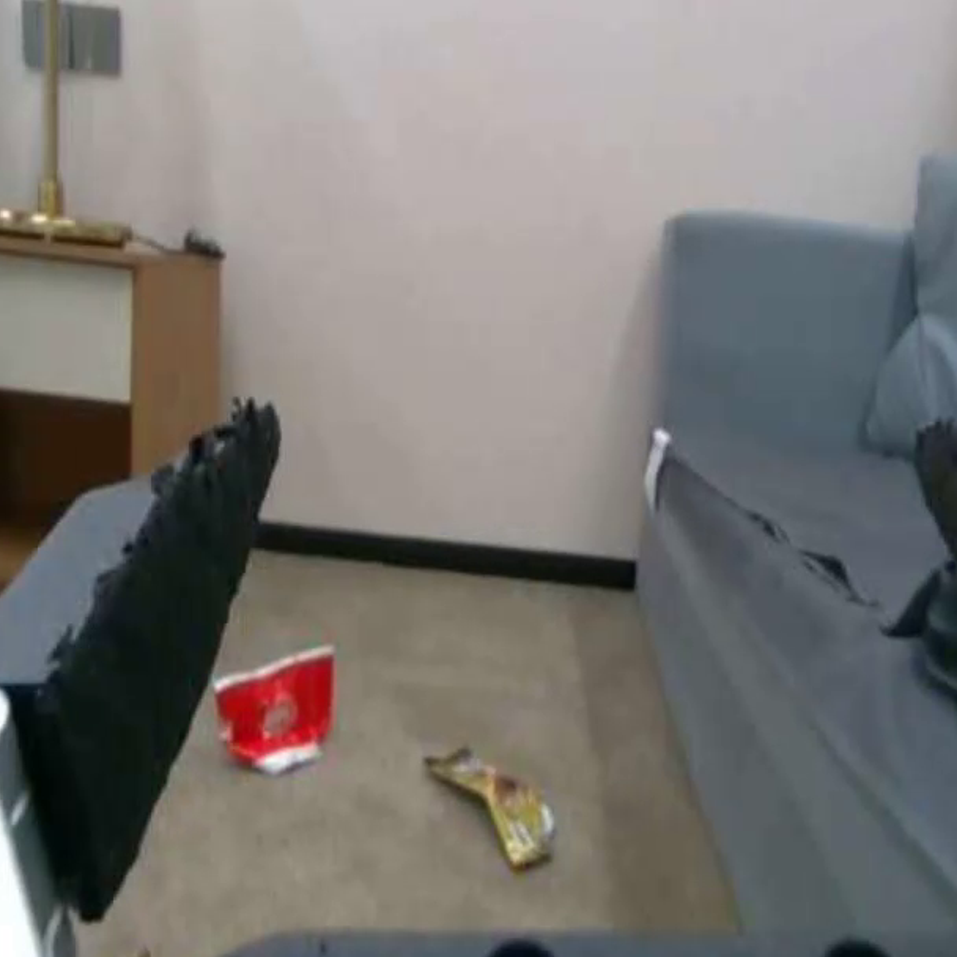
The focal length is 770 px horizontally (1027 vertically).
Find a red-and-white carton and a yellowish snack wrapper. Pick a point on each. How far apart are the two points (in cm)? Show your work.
Red-and-white carton: at (279, 709), depth ≈ 94.8 cm
Yellowish snack wrapper: at (496, 803), depth ≈ 88.3 cm
Difference across the image ≈ 28.0 cm
Depth difference = 94.8 - 88.3 = 6.5 cm
Straight-line distance = sqrt(difference across the image^2 + depth difference^2) = sqrt(28.0^2 + 6.5^2) = 28.7 cm
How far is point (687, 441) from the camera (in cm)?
119.3
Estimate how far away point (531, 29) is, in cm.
145.5
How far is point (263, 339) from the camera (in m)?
1.50
